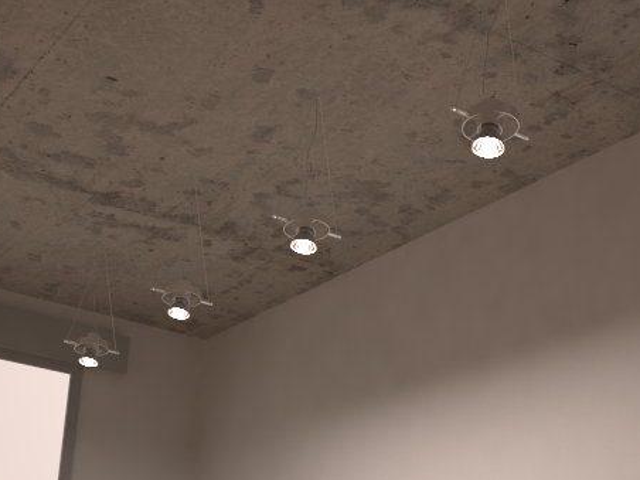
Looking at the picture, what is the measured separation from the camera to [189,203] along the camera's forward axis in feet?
15.1

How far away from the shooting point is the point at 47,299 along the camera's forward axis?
18.9ft

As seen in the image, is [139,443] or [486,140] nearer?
[486,140]

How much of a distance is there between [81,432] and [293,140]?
222cm

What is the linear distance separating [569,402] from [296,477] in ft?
5.32

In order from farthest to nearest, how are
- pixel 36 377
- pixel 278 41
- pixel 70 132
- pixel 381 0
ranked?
pixel 36 377, pixel 70 132, pixel 278 41, pixel 381 0

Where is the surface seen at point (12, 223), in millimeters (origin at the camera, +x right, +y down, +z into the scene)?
(-1175, -57, 4912)

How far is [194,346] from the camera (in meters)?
6.10

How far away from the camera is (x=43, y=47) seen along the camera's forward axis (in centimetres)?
366

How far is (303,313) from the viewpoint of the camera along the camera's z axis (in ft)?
17.5

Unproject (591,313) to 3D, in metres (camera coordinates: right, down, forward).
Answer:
(0.82, 0.22, 3.77)

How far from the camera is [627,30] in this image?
3.33 m

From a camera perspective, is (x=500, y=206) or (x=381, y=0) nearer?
(x=381, y=0)

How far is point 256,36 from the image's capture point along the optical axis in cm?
351

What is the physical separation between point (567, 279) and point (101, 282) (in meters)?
2.32

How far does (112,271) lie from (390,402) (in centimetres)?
142

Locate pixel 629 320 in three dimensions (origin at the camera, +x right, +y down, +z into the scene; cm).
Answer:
(90, 23, 362)

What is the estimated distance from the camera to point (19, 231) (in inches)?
196

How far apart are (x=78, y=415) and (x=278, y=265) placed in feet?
4.24

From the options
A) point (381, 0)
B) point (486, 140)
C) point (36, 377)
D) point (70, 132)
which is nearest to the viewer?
point (486, 140)

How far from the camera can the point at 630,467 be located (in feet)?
11.3

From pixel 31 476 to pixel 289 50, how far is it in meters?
2.73

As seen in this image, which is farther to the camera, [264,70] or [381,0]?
[264,70]
